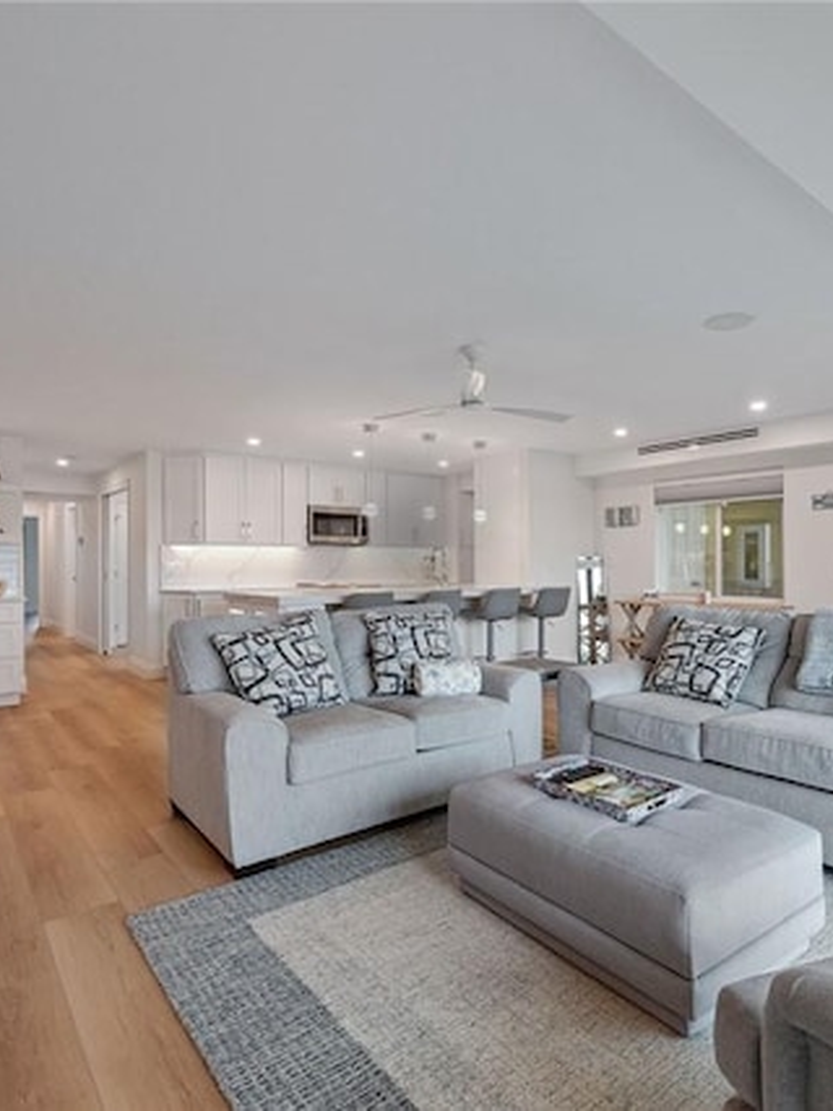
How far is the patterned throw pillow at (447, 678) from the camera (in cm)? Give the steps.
Edge pixels: (412, 679), (481, 677)
True size ≈ 34.2 cm
Apparent size = √((481 - 412)² + (679 - 677)²) = 69 px
Focal length ≈ 680 px
Depth = focal length × true size / apparent size = 680 × 34.2 / 69 = 337.0 cm
